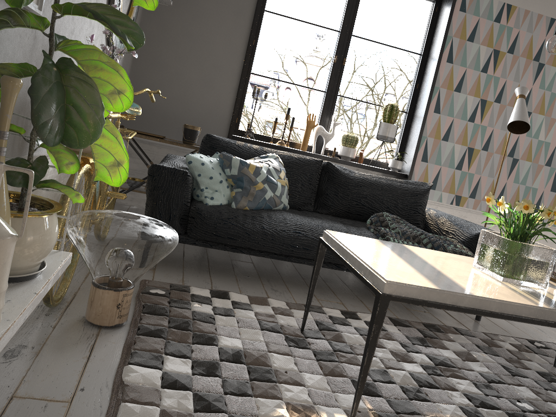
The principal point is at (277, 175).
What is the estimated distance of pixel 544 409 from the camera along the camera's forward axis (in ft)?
6.55

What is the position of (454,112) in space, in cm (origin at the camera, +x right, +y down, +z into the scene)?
(172, -62, 470)

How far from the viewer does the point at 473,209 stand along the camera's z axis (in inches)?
192

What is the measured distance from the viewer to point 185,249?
3231mm

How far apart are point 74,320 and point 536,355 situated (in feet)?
7.84

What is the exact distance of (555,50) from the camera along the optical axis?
1.98 m

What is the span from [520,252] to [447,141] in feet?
9.70

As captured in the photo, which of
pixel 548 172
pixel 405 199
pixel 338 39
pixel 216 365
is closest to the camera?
pixel 216 365

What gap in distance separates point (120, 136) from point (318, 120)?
350cm

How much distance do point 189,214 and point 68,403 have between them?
1445 mm

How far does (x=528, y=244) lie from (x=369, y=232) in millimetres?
1235

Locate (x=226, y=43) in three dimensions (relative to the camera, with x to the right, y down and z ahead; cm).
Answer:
(-46, -116, 422)

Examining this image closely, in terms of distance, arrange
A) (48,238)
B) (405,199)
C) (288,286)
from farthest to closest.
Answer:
(405,199) → (288,286) → (48,238)

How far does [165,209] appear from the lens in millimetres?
2656

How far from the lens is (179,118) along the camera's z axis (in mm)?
4227

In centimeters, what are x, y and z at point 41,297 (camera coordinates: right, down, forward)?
(-58, 30, 118)

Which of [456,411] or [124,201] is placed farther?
[124,201]

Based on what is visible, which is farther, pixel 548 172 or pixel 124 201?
pixel 548 172

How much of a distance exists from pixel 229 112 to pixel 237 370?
2863 millimetres

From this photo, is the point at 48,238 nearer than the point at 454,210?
Yes

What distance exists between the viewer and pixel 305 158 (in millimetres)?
3398

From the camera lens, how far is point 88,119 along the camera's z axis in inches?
44.2

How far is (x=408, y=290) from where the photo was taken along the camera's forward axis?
1554 mm
